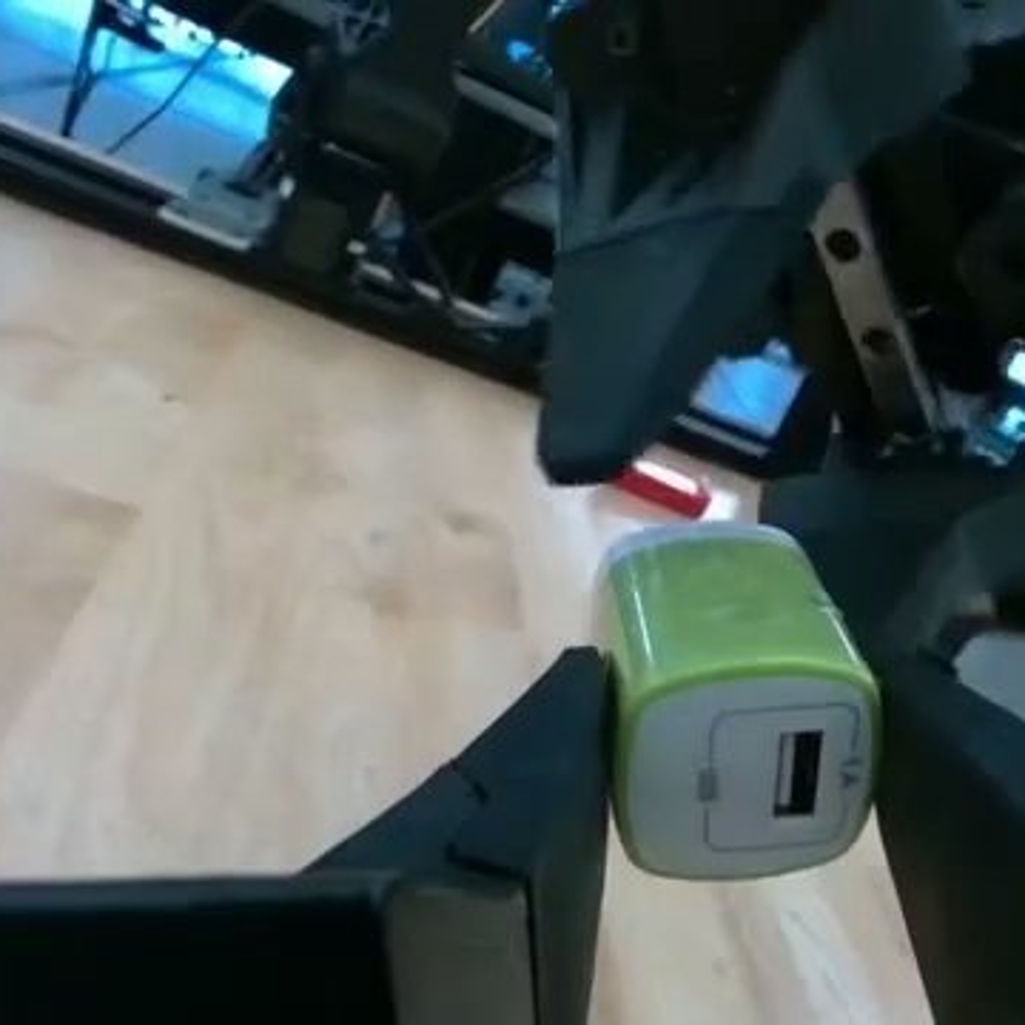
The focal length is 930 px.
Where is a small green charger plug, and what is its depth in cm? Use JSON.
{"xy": [736, 684], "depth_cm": 8.9}
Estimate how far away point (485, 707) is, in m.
0.299
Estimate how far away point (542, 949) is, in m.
0.067
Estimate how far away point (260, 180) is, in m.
0.642
